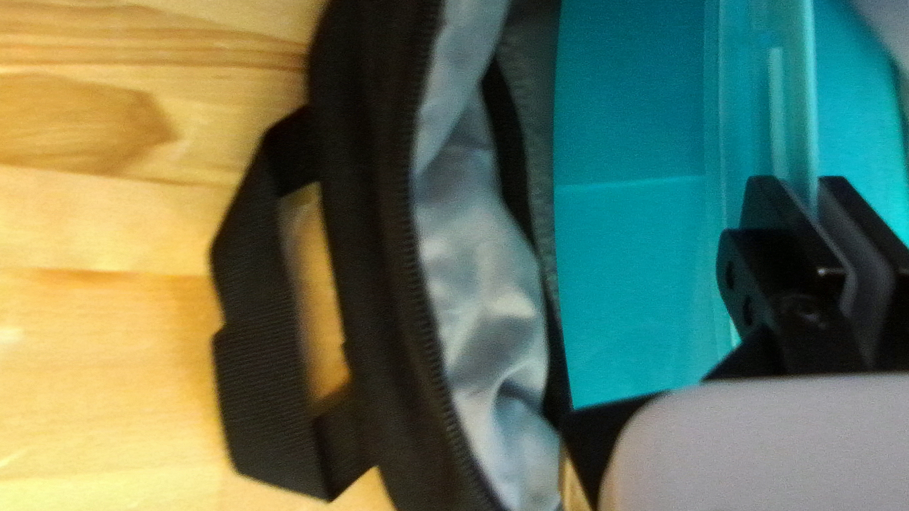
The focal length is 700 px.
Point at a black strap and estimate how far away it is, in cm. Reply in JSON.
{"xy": [293, 447], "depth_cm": 21.2}
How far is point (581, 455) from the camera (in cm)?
9.7
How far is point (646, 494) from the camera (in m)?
0.070
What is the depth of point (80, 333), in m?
0.200
